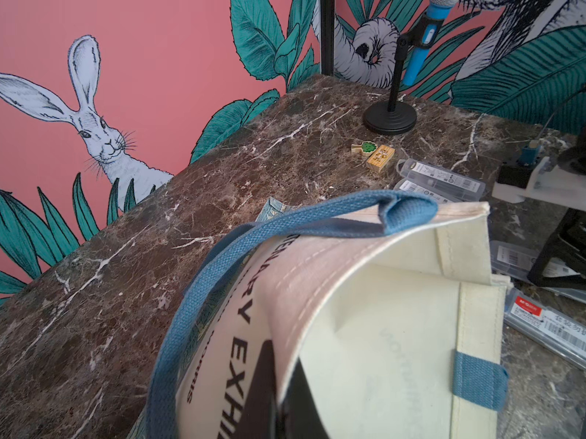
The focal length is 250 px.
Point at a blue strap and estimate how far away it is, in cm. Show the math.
Location: (481, 378)
Edge pixels: (472, 402), (485, 360)
Size in the image = √((485 − 472)² + (402 − 360)²) = 44 px
True size ≈ 3.2 cm
Depth = focal length × true size / size in the image = 250 × 3.2 / 44 = 18.2 cm
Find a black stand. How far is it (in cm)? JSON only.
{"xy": [388, 117], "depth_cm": 57.8}
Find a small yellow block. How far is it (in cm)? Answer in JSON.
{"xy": [383, 154], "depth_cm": 51.8}
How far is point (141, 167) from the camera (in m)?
0.532
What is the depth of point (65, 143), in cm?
42.5
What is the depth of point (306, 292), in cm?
8.4
